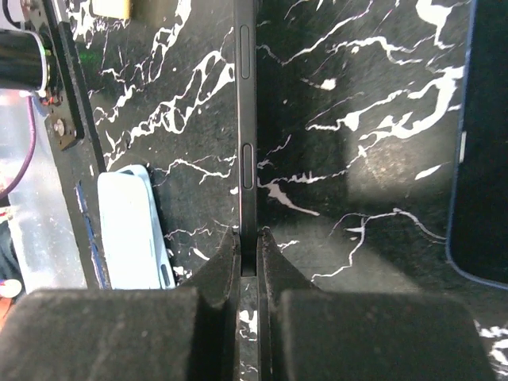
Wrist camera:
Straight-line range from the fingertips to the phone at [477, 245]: 9.1 cm.
